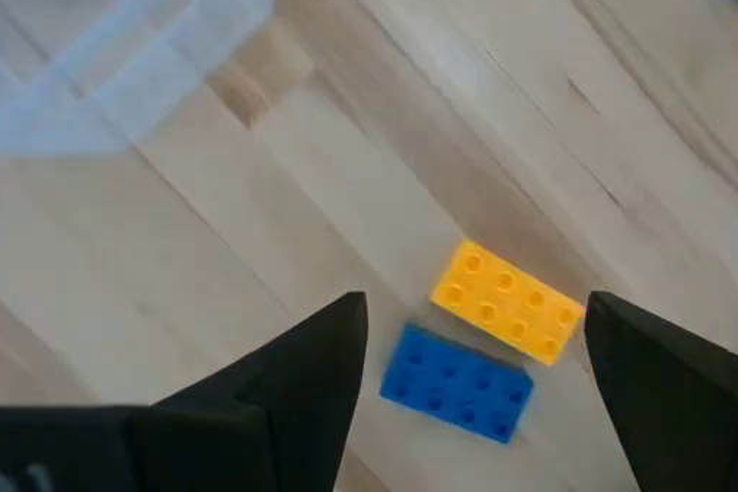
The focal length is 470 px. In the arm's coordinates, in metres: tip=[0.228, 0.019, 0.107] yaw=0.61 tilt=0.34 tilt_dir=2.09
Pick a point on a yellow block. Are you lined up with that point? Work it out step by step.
Yellow block: pixel (508, 303)
Spot straight below the gripper: (448, 268)
Error right in the picture ~ 0.027 m
Error up in the picture ~ -0.015 m
Picture right, in the arm's axes = (cos(yaw), sin(yaw)) = (cos(0.61), sin(0.61)) = (0.820, 0.573)
Picture up, in the arm's axes = (-sin(yaw), cos(yaw)) = (-0.573, 0.820)
Move = error right * picture right + error up * picture up = 0.027 * (0.820, 0.573) + (-0.015) * (-0.573, 0.820) = (0.031, 0.003) m
Target = tip + move = (0.228, 0.019) + (0.031, 0.003) = (0.259, 0.022) m
Length of the move = sqrt(0.031**2 + 0.003**2) = 0.031 m
Lined up (within 0.02 m)? 0.031 >= 0.02, so no
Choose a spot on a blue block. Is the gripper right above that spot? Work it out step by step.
Blue block: pixel (457, 383)
Spot straight below the gripper: (448, 268)
Error right in the picture ~ 0.005 m
Error up in the picture ~ -0.052 m
Picture right, in the arm's axes = (cos(yaw), sin(yaw)) = (cos(0.61), sin(0.61)) = (0.820, 0.573)
Picture up, in the arm's axes = (-sin(yaw), cos(yaw)) = (-0.573, 0.820)
Move = error right * picture right + error up * picture up = 0.005 * (0.820, 0.573) + (-0.052) * (-0.573, 0.820) = (0.034, -0.040) m
Target = tip + move = (0.228, 0.019) + (0.034, -0.040) = (0.262, -0.021) m
Length of the move = sqrt(0.034**2 + (-0.040)**2) = 0.052 m
Lined up (within 0.02 m)? 0.052 >= 0.02, so no
